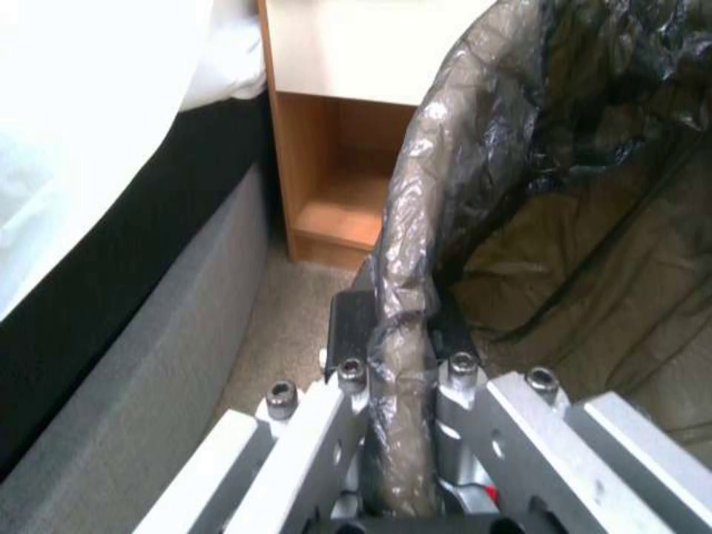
From the viewpoint of this photo, the spot at pixel (x=485, y=24) is 5 in away.
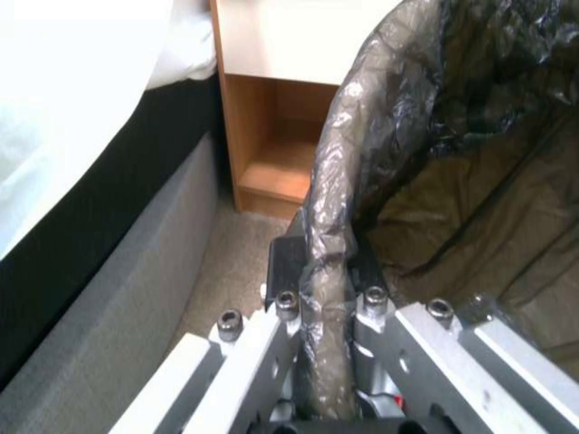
From the viewpoint of this photo, the spot at pixel (x=132, y=106) is 10 in away.
